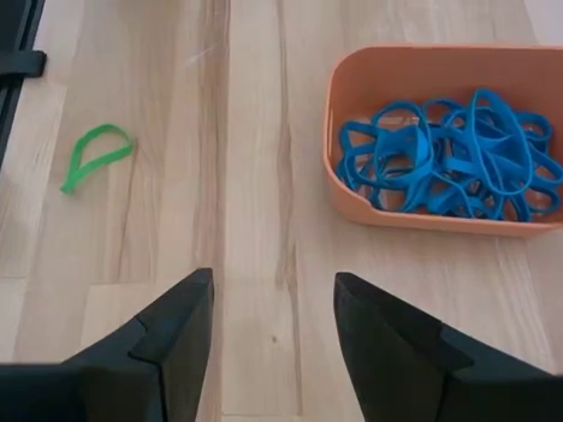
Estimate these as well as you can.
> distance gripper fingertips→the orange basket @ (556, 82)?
approx 0.24 m
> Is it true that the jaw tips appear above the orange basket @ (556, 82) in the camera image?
no
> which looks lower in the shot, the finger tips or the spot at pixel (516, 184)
the finger tips
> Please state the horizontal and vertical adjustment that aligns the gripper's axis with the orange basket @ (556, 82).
0.18 m to the right / 0.05 m up
